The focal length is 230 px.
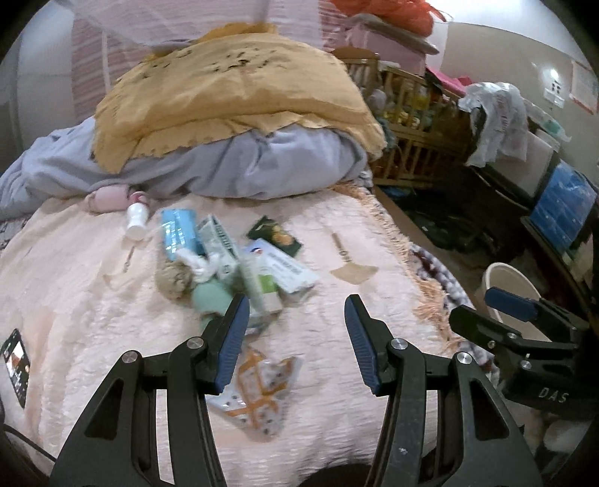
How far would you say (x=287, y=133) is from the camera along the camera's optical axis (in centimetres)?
37.4

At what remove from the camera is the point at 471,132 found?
0.963m

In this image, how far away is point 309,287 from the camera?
32.0cm

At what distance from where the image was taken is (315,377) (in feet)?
0.714

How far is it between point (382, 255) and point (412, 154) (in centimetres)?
99.1

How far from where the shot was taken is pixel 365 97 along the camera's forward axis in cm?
82.0

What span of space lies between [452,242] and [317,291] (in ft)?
3.938

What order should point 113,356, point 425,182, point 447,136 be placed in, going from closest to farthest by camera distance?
point 113,356
point 447,136
point 425,182

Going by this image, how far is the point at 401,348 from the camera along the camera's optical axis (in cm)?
7.3

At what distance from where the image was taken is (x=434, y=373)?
0.063 metres

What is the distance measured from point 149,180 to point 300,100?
1.161 ft

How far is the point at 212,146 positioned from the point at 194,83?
0.488 ft

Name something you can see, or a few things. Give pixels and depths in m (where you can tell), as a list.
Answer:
- phone [16,367]
- orange-and-white wrapper [258,393]: 0.173 m
- white bottle [135,221]: 0.348 m
- dark packet [275,236]: 0.363 m
- pink bedspread [75,292]

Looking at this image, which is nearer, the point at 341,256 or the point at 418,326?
the point at 418,326

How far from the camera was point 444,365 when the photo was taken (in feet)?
0.216

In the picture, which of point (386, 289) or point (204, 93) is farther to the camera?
point (204, 93)

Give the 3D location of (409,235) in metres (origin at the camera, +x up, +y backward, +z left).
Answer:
(0.018, -0.422, -0.225)

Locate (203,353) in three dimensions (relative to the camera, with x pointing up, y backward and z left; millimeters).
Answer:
(-39, -72, 33)
